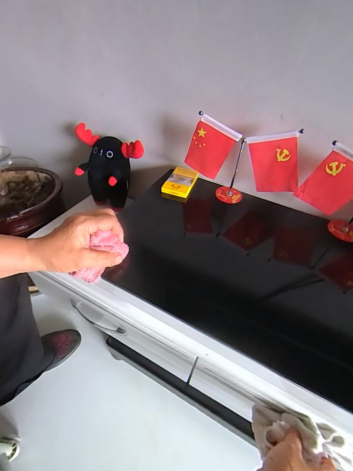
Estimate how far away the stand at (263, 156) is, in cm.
44.6
